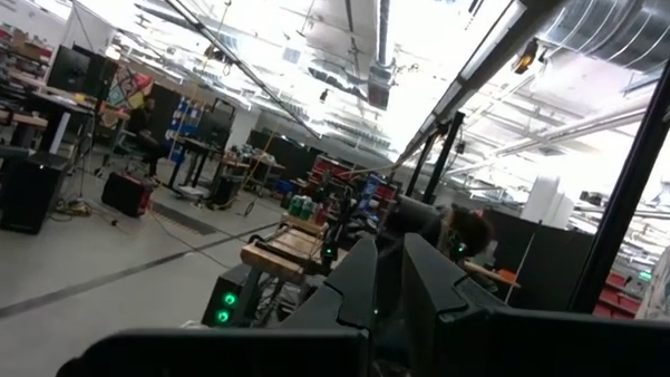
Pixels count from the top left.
For this image, is the surface at <52, 99> less than 200 cm away from the camera? no
I'd like the distance from the camera to the surface at <602, 283>. I need it in cm. approx. 63 cm
Camera distance of the surface at <250, 164> (cm)? approx. 576 cm
Check whether the surface at <41, 346> lies at a greater depth than the surface at <445, 266>. yes
how far away is the surface at <413, 16> from the camera in this shot
I need it in cm. approx. 326 cm
Distance of the surface at <476, 166> from the lens (cm)? approx. 531 cm
If I drew a straight line from the surface at <250, 164> to the surface at <476, 166>, how long would it be (cm)? approx. 347 cm
What's the as-the-crow-flies distance from the surface at <445, 266> to the surface at <52, 99> (cm)? approx. 437 cm
